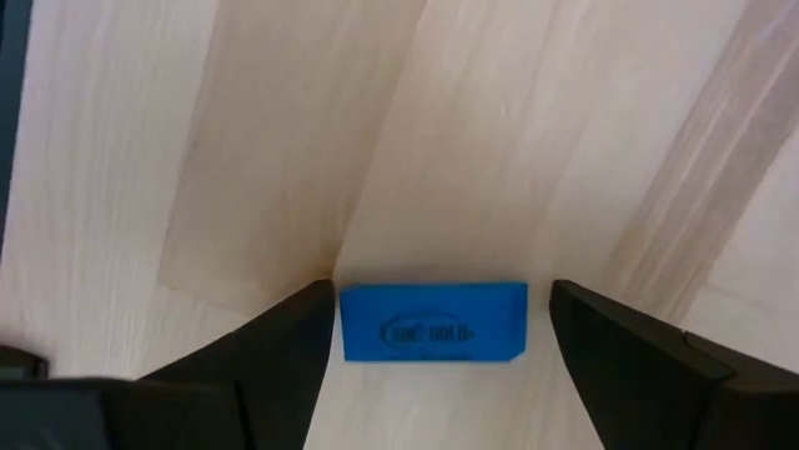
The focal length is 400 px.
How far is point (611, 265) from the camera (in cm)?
11.8
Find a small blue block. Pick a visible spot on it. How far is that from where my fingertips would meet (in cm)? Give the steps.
Where the fingertips would meet: pixel (440, 295), depth ≈ 10.9 cm
Small blue block: pixel (408, 323), depth ≈ 10.7 cm
Forward = object depth - fingertip depth = 10.7 - 10.9 = -0.2 cm
Right of the fingertips ≈ -0.9 cm
Down from the fingertips ≈ 0.7 cm
Straight-line distance = √(forward² + right² + down²) = √((-0.2)² + (-0.9)² + 0.7²) = 1.2 cm
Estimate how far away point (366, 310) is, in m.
0.11
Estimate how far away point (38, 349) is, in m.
0.13
